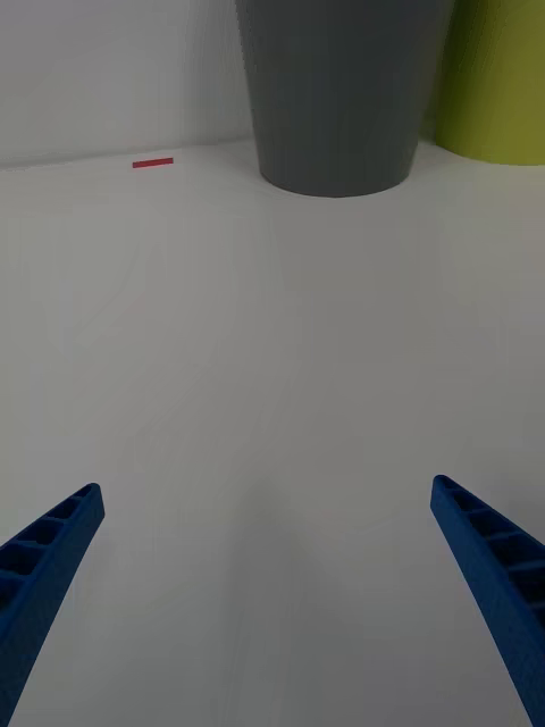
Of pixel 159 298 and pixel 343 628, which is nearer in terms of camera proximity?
pixel 343 628

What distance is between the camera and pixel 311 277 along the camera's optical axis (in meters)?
0.317

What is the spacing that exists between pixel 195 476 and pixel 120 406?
6.4 centimetres

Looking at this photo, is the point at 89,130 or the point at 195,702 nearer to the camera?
the point at 195,702

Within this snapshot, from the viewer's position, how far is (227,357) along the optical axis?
26.1cm

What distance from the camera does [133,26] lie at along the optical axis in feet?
1.467

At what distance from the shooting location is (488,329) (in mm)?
267

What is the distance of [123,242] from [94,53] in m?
0.243

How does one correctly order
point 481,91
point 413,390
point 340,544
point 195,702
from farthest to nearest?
point 481,91 → point 413,390 → point 340,544 → point 195,702

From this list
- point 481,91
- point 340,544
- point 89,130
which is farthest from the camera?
point 89,130

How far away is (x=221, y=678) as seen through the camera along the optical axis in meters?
0.146

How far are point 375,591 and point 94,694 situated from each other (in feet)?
0.332

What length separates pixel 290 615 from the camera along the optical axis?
0.159 metres

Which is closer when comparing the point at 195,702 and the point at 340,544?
the point at 195,702

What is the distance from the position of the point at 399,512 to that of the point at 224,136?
498 millimetres

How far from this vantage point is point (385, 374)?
0.801 ft

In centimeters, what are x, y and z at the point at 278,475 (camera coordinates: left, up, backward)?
(-0.3, -4.9, -20.1)

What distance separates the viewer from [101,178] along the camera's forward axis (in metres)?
0.474

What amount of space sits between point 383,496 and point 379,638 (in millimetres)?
55

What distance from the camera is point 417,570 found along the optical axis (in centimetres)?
16.8

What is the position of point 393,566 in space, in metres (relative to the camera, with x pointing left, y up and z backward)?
(-0.047, -0.077, -0.170)

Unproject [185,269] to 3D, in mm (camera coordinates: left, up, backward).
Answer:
(64, 72, -333)

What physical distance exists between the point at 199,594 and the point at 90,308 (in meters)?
0.209
